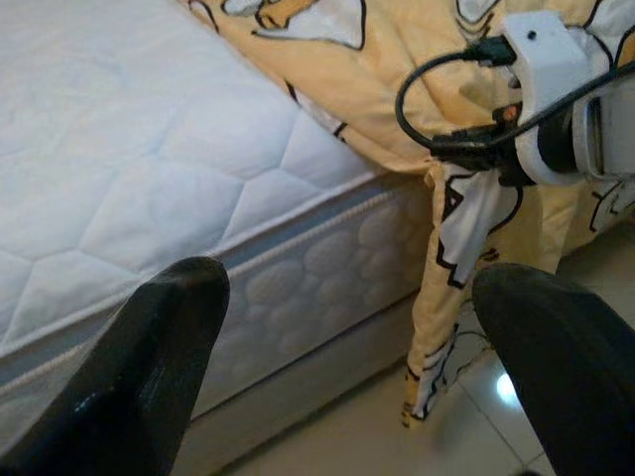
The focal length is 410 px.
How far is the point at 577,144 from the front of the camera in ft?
0.772

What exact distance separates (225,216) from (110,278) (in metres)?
0.111

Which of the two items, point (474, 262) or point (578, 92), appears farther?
point (474, 262)

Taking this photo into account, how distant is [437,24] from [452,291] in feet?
0.903

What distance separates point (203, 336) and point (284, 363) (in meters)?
0.469

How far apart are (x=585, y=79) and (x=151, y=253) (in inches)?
13.82

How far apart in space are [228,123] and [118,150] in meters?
0.108

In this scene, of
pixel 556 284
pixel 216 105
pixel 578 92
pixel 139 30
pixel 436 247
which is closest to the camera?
pixel 556 284

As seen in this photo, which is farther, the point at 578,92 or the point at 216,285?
the point at 578,92

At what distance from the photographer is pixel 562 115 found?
242 mm

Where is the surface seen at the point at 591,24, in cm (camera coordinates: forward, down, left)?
(44.3, -23.8, -29.8)

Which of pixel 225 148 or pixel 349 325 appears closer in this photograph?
pixel 225 148

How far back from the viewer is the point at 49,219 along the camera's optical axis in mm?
344

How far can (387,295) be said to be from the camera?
54.3 centimetres

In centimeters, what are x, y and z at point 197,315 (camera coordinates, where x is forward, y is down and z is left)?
(8.2, 1.6, 2.6)

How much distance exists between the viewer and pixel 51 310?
1.089ft

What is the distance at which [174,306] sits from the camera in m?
0.071

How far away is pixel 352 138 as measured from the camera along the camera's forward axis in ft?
1.243

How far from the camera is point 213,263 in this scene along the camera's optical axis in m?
0.097

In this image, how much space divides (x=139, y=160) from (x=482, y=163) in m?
0.302

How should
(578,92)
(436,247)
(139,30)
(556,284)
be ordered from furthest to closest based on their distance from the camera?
1. (139,30)
2. (436,247)
3. (578,92)
4. (556,284)

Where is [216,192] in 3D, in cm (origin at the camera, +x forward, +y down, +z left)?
(36.9, -4.2, 9.8)

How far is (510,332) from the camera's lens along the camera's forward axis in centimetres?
8.5
